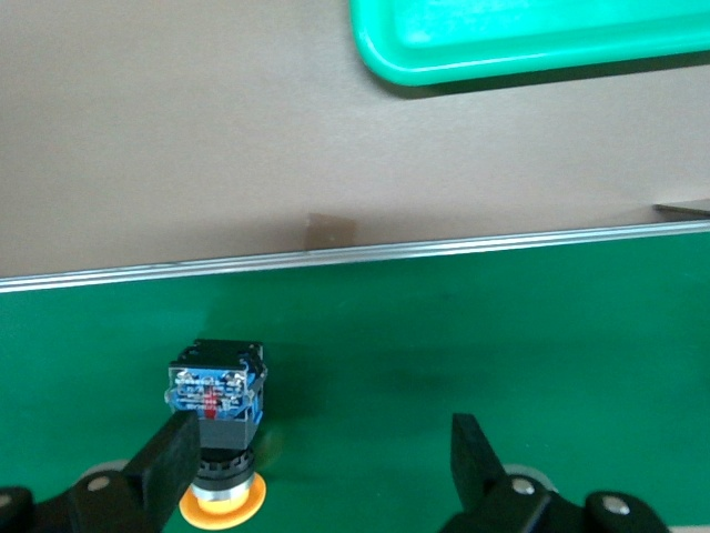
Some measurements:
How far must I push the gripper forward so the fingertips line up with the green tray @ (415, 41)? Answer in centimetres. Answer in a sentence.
The green tray @ (415, 41) lies ahead of the gripper tips, along the gripper axis, by 8.3 centimeters.
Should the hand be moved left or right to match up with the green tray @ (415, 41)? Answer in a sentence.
From the hand's current position, the green tray @ (415, 41) is to the right.
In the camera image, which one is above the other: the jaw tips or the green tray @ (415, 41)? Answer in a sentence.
In the camera image, the green tray @ (415, 41) is above the jaw tips.
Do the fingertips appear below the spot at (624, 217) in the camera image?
Yes.
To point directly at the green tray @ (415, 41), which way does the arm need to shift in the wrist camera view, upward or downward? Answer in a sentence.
Going by the hand-eye camera, the hand must shift toward the green tray @ (415, 41) up.
